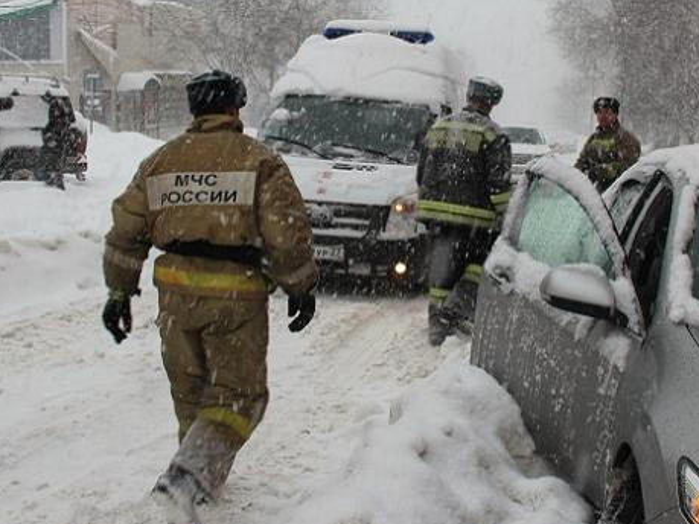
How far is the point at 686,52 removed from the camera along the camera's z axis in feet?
121

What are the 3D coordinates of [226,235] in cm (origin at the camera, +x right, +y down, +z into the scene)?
(-46, -10, 421)

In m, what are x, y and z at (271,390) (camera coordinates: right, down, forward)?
(-0.45, 0.75, 6.62)

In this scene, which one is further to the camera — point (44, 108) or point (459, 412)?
point (44, 108)

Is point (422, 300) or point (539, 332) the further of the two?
point (422, 300)

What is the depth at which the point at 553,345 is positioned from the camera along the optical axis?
4484mm

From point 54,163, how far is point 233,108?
1543 centimetres

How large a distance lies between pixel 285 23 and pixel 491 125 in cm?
4500

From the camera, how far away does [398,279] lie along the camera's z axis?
9914mm

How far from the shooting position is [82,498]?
4.69m

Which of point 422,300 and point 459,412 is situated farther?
point 422,300

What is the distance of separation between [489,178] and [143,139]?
27545mm

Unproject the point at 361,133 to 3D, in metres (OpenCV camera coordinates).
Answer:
(0.12, -1.26, 11.07)

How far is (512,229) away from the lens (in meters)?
5.90

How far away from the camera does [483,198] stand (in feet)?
26.2

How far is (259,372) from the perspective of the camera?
4374mm

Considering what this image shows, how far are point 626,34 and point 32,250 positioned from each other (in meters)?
34.1

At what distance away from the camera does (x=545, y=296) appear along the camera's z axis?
12.6 ft

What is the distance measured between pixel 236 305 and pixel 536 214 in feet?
6.27

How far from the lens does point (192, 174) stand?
4234mm

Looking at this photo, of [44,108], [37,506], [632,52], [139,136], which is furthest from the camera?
[632,52]

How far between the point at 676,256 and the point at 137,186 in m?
2.00

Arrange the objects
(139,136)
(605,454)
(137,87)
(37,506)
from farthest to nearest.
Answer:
(137,87)
(139,136)
(37,506)
(605,454)
